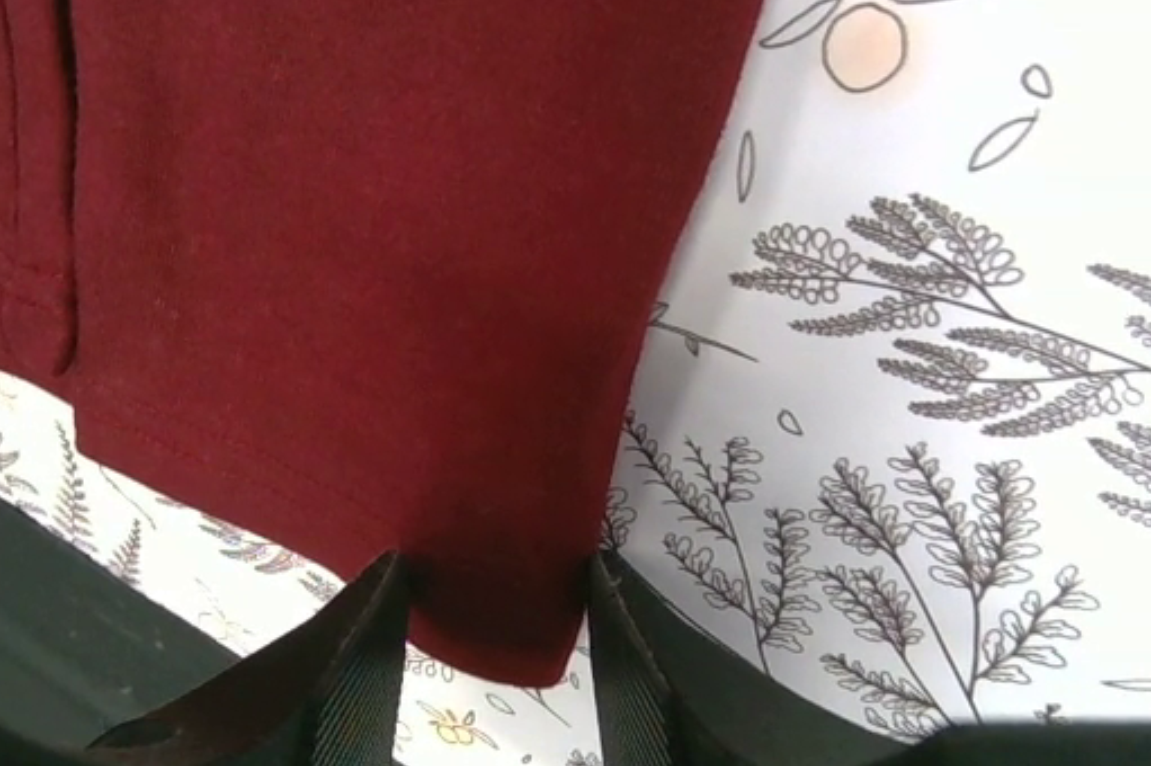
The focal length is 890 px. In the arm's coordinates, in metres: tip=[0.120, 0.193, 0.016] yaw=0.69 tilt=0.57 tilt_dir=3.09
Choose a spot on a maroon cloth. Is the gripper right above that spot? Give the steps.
Maroon cloth: pixel (316, 192)
Spot straight below the gripper: (507, 556)
Offset right in the picture ≈ -0.032 m
Offset up in the picture ≈ 0.059 m
Picture right, in the arm's axes = (cos(yaw), sin(yaw)) = (cos(0.69), sin(0.69)) = (0.771, 0.637)
Picture up, in the arm's axes = (-sin(yaw), cos(yaw)) = (-0.637, 0.771)
Move = offset right * picture right + offset up * picture up = -0.032 * (0.771, 0.637) + 0.059 * (-0.637, 0.771) = (-0.062, 0.025) m
Target = tip + move = (0.120, 0.193) + (-0.062, 0.025) = (0.058, 0.218) m
Length of the move = sqrt((-0.062)^2 + 0.025^2) = 0.067 m
Lined up (within 0.02 m)? 0.067 >= 0.02, so no
